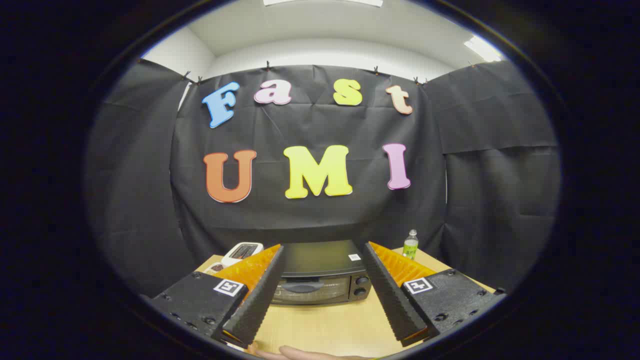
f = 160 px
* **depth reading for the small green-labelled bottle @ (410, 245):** 531 millimetres
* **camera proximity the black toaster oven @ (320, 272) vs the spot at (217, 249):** the black toaster oven @ (320, 272)
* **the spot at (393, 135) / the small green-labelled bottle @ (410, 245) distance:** 725 millimetres
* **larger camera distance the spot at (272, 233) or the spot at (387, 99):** the spot at (387, 99)
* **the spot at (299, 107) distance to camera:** 821 millimetres
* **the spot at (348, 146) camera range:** 858 millimetres
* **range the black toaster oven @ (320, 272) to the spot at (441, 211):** 998 millimetres
